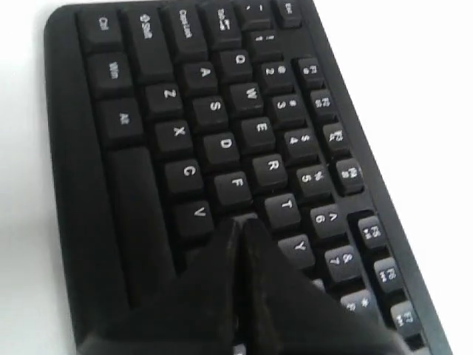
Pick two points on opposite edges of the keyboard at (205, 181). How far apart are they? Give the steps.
Real size: about 14.7 cm
Edge pixels: (55, 188), (379, 174)
Size in the image = sqrt((379 - 55)^2 + (188 - 174)^2) = 324 px
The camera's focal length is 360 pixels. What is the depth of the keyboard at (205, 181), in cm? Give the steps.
Distance from the camera = focal length * real size / size in the image = 360 * 14.7 / 324 = 16.3 cm
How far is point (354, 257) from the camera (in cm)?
15.9
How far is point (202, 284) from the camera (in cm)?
7.5
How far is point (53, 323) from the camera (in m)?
0.142
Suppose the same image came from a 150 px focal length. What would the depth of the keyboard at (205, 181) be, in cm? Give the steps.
Distance from the camera = focal length * real size / size in the image = 150 * 14.7 / 324 = 6.8 cm
